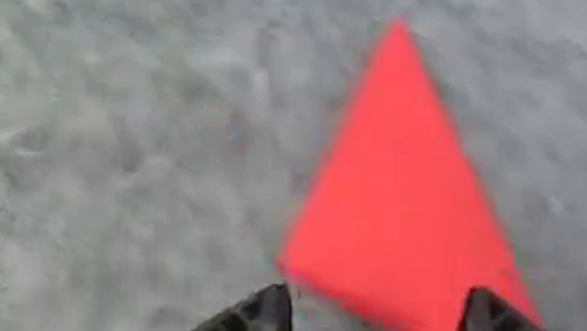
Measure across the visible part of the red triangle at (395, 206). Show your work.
True size ≈ 5.2 cm
Opposite edges: (280, 260), (473, 170)
Size in pixels = √((473 − 280)² + (260 − 170)²) = 213 px
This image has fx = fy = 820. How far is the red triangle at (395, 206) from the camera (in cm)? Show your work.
Distance = focal length × true size / size in pixels = 820 × 5.2 / 213 = 20.0 cm
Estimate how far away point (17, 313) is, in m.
0.169
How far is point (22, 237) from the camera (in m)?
0.174
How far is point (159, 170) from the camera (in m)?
0.185
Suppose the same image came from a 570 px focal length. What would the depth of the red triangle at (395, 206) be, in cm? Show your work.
Distance = focal length × true size / size in pixels = 570 × 5.2 / 213 = 13.9 cm
